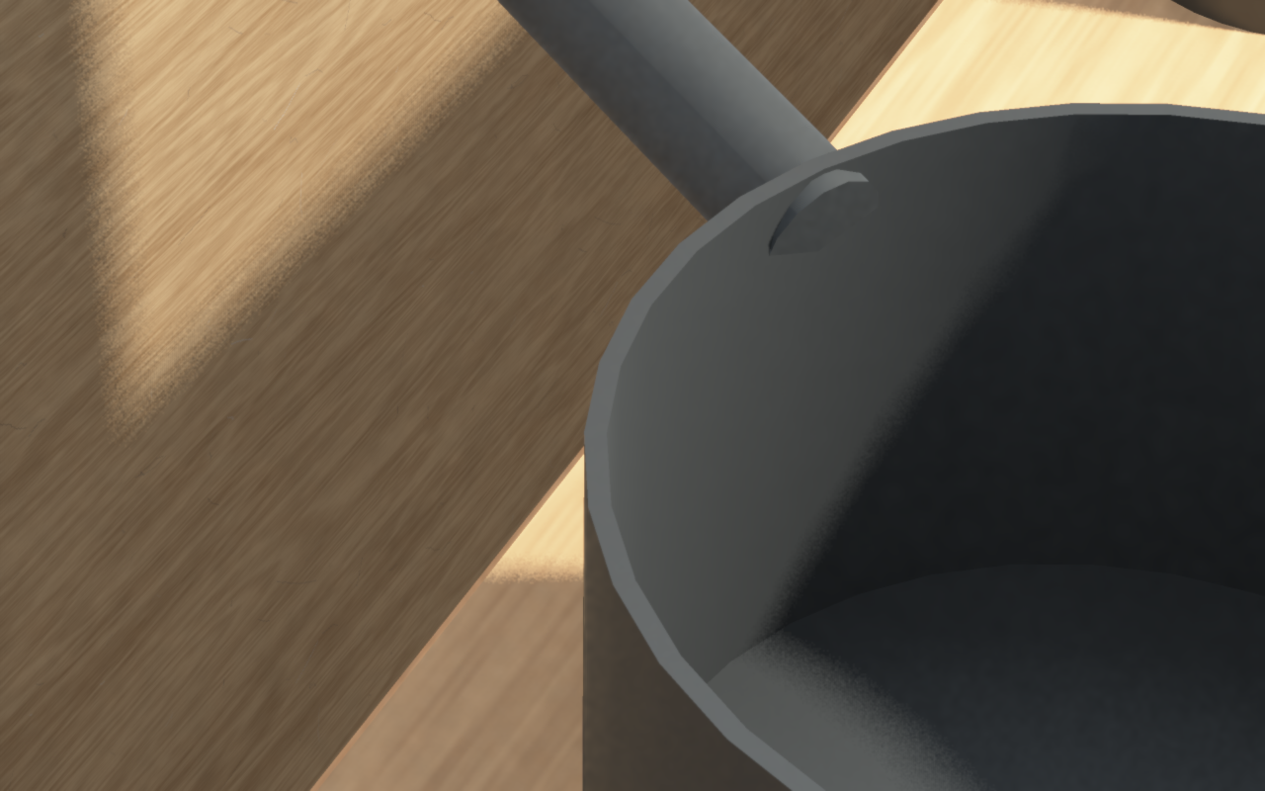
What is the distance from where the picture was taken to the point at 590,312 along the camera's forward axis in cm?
131.1

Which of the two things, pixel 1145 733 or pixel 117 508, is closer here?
pixel 1145 733

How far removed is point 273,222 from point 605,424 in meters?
0.609

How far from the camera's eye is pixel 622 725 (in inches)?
15.99

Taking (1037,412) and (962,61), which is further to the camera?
(962,61)

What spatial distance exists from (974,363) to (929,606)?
0.046 metres

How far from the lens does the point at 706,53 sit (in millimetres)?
479

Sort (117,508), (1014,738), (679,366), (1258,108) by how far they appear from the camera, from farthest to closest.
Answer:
(117,508) > (1258,108) > (1014,738) > (679,366)

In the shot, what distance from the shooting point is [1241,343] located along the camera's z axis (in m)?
0.503

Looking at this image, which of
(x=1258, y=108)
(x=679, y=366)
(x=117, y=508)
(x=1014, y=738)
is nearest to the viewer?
(x=679, y=366)

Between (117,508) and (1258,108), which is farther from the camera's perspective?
(117,508)

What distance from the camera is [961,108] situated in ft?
2.121

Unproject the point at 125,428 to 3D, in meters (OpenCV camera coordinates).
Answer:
(-0.156, 0.010, 0.966)

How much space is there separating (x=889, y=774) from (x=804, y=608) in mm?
37

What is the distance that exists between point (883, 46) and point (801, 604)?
108.0 cm

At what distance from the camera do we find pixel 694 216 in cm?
139.3

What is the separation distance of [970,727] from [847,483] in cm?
4.4

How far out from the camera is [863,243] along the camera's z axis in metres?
0.479

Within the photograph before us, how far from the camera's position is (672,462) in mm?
466

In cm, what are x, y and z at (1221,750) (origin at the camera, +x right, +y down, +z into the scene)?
(9.4, 5.7, 50.3)

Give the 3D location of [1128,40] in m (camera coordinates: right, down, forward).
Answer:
(0.105, -0.075, 0.669)

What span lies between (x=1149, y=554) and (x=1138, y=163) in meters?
0.079

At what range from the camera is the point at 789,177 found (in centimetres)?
46.3
